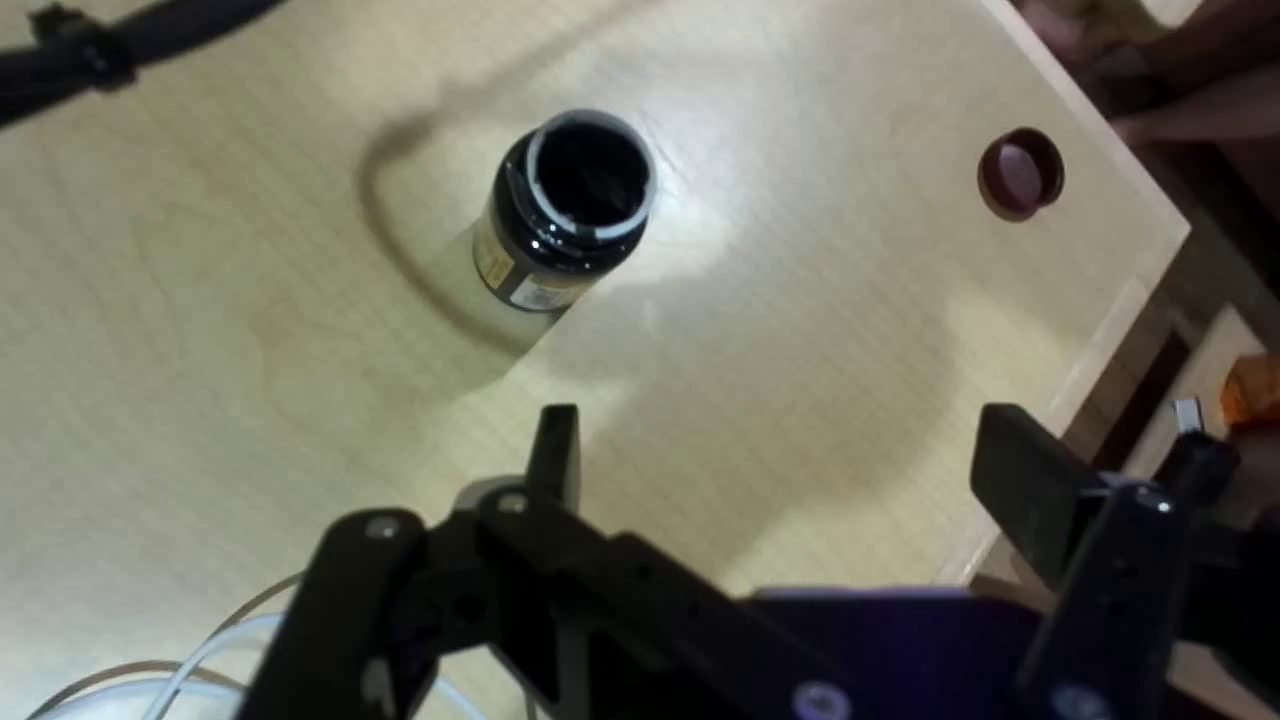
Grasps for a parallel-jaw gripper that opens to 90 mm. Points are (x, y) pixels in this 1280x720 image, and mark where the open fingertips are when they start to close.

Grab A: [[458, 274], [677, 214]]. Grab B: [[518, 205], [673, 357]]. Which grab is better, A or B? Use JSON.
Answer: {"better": "A", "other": "finger_hits_object"}

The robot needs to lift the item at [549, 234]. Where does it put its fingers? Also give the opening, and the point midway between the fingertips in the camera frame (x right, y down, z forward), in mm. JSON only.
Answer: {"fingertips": [[470, 142], [645, 282]], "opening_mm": 66, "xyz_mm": [-25, -45, 222]}

